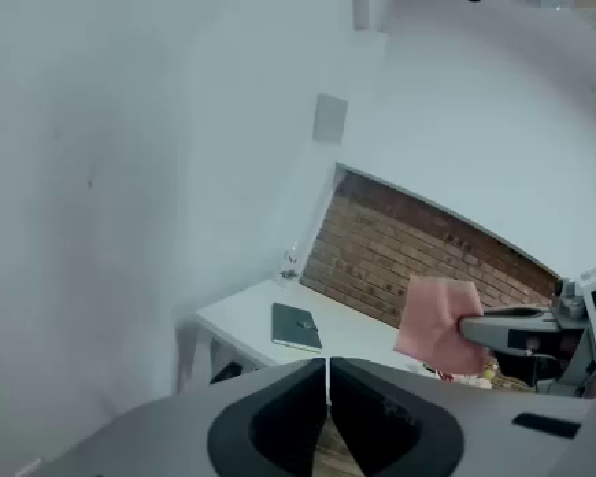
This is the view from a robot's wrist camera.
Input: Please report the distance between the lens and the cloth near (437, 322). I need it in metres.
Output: About 0.183 meters
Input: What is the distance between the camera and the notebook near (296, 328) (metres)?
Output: About 0.576 meters
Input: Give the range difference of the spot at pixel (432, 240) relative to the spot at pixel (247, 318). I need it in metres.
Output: About 0.469 meters
